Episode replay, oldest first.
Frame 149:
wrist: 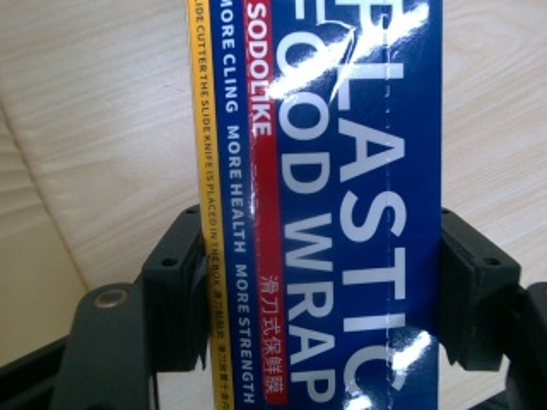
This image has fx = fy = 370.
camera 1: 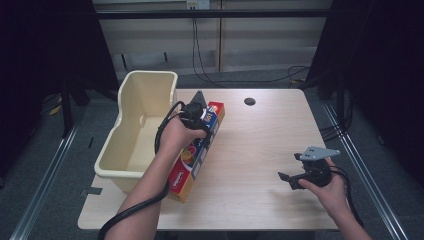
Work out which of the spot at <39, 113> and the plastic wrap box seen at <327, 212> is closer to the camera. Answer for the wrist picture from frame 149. the plastic wrap box seen at <327, 212>
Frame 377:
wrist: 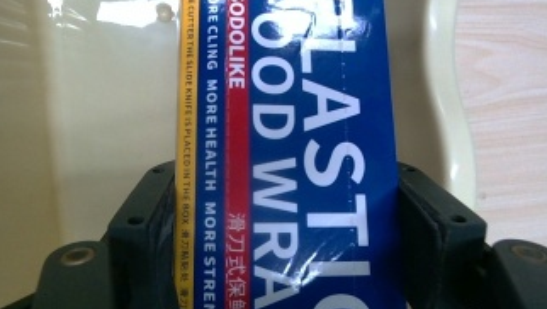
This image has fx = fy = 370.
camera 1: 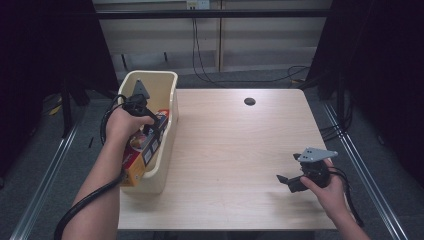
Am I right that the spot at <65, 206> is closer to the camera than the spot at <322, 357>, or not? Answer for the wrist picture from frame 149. no
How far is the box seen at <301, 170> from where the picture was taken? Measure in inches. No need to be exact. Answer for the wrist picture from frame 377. 3 inches
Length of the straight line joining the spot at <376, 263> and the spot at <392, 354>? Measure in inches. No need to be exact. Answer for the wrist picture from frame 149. 1 inch
